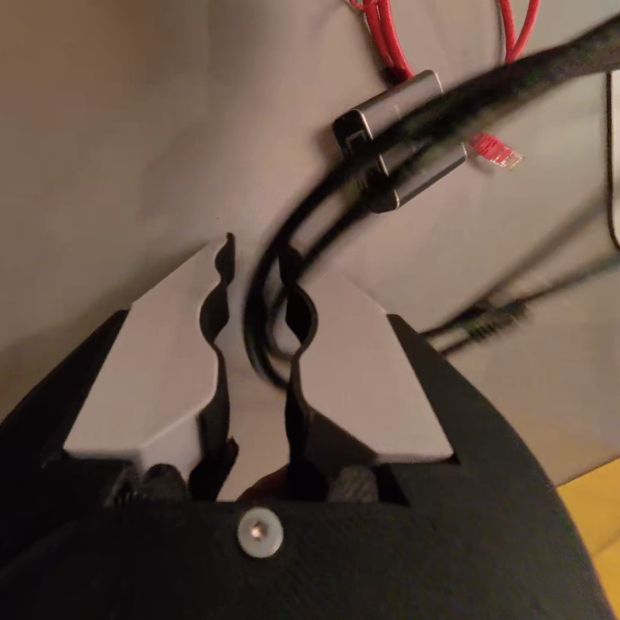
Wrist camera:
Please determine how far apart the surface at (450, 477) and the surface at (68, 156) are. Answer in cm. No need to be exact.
Approximately 14 cm.

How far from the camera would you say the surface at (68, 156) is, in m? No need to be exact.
Approximately 0.12 m.

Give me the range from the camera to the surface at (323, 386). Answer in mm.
Approximately 78 mm.

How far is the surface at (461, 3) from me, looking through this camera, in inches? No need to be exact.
Approximately 10 in.

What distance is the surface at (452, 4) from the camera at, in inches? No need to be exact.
Approximately 9 in.

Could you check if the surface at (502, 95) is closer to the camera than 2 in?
No.

